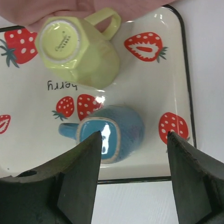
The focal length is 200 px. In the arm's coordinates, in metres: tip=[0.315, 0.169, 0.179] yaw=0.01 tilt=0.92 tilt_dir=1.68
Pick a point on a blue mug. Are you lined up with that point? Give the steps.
Blue mug: pixel (126, 128)
Going straight down, the gripper lands at: (148, 126)
Gap right in the picture ≈ -0.021 m
Gap up in the picture ≈ 0.001 m
Picture right, in the arm's axes = (cos(yaw), sin(yaw)) = (cos(0.01), sin(0.01)) = (1.000, 0.010)
Picture up, in the arm's axes = (-sin(yaw), cos(yaw)) = (-0.010, 1.000)
Move = gap right × picture right + gap up × picture up = -0.021 × (1.000, 0.010) + 0.001 × (-0.010, 1.000) = (-0.021, 0.001) m
Goal = tip + move = (0.315, 0.169) + (-0.021, 0.001) = (0.294, 0.170) m
Distance to move = √((-0.021)² + 0.001²) = 0.021 m
Lined up (within 0.02 m)? 0.021 ≥ 0.02, so no
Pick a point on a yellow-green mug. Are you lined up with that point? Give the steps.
Yellow-green mug: pixel (79, 51)
Going straight down, the gripper lands at: (148, 126)
Gap right in the picture ≈ -0.066 m
Gap up in the picture ≈ 0.083 m
Picture right, in the arm's axes = (cos(yaw), sin(yaw)) = (cos(0.01), sin(0.01)) = (1.000, 0.010)
Picture up, in the arm's axes = (-sin(yaw), cos(yaw)) = (-0.010, 1.000)
Move = gap right × picture right + gap up × picture up = -0.066 × (1.000, 0.010) + 0.083 × (-0.010, 1.000) = (-0.067, 0.082) m
Goal = tip + move = (0.315, 0.169) + (-0.067, 0.082) = (0.248, 0.251) m
Distance to move = √((-0.067)² + 0.082²) = 0.106 m
Lined up (within 0.02 m)? 0.106 ≥ 0.02, so no
